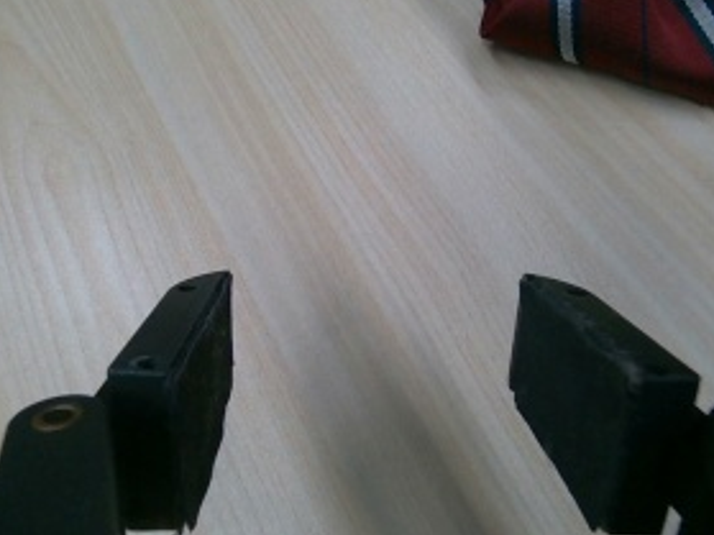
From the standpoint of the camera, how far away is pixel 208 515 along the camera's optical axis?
133 mm

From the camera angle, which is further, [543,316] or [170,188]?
[170,188]

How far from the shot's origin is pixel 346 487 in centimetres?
13.3

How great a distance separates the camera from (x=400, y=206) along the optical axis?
15.3cm

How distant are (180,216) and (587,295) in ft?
0.362

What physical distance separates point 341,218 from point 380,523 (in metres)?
0.077

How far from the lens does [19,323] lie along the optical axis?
15.0 cm

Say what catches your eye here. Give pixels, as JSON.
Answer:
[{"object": "striped bow tie", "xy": [674, 29]}]

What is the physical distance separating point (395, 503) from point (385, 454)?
0.011 m

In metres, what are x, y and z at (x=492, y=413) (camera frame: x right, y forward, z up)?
(0.032, 0.136, -0.035)

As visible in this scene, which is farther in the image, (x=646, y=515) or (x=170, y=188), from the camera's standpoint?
(x=170, y=188)

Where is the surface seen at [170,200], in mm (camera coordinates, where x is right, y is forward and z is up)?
(-54, 158, 19)

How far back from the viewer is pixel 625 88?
0.159 meters

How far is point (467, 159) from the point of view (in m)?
0.155

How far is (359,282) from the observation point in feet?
0.483

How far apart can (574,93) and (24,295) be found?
166mm

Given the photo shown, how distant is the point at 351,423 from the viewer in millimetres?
137

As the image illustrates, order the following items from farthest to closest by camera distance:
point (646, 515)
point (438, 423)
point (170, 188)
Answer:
1. point (170, 188)
2. point (438, 423)
3. point (646, 515)
